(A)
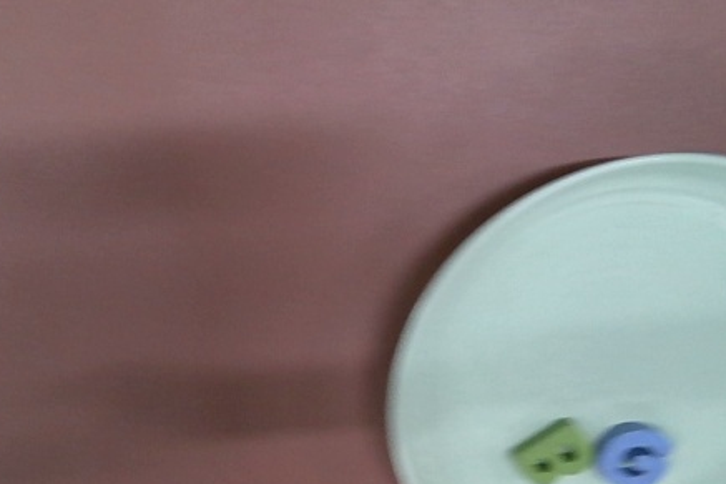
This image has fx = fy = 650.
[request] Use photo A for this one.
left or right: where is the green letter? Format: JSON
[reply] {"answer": "right"}
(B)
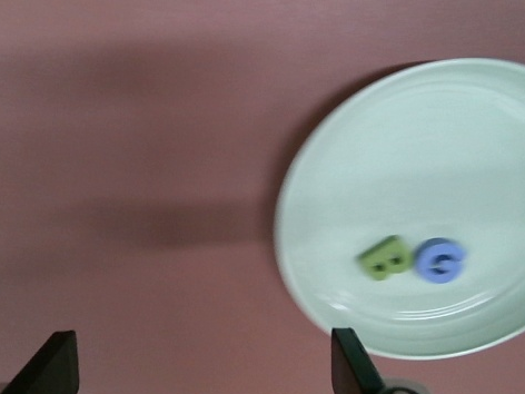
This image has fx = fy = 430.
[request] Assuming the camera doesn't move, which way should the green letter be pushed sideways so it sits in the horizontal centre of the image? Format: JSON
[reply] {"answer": "left"}
